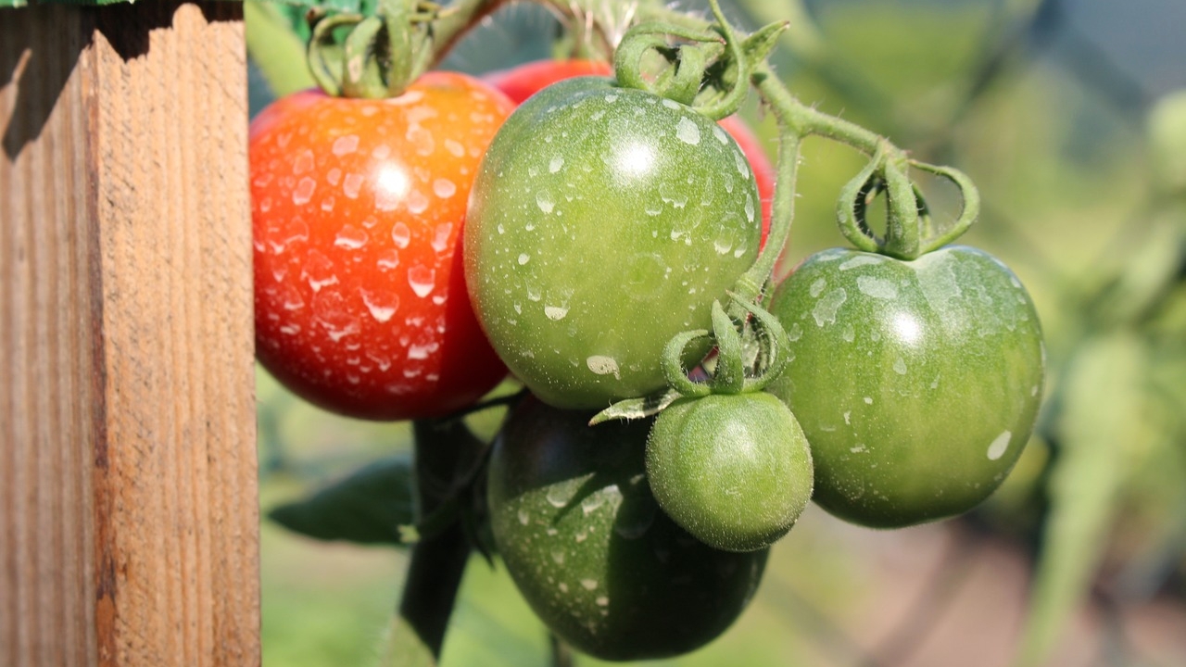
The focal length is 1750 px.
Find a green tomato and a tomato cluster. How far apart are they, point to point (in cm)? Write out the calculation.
Green tomato: at (605, 236), depth ≈ 29.4 cm
Tomato cluster: at (594, 329), depth ≈ 29.8 cm
Offset in the image plane ≈ 1.6 cm
Depth offset = 29.8 − 29.4 = 0.4 cm
Straight-line distance = √(offset in the image plane² + depth offset²) = √(1.6² + 0.4²) = 1.6 cm
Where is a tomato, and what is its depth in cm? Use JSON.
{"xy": [371, 245], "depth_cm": 33.3}
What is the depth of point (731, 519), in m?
0.29
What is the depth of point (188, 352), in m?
0.31
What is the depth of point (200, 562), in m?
0.32
